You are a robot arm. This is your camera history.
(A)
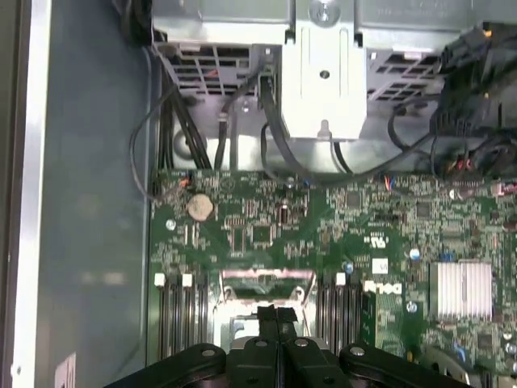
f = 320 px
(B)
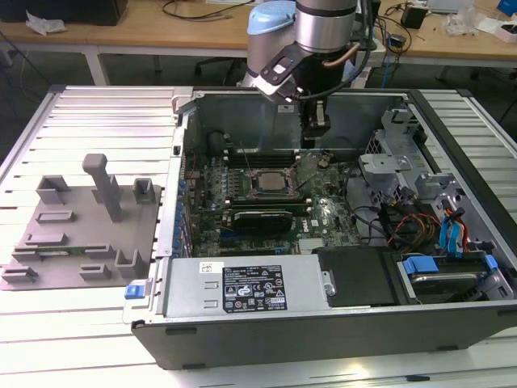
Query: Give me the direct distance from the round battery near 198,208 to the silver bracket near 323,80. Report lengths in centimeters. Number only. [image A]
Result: 13.3
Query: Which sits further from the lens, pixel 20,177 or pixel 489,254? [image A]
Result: pixel 489,254
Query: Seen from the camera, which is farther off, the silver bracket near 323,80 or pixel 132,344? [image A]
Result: pixel 132,344
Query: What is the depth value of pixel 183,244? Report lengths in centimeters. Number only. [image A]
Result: 25.7
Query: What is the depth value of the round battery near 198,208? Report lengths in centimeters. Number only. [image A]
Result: 25.3
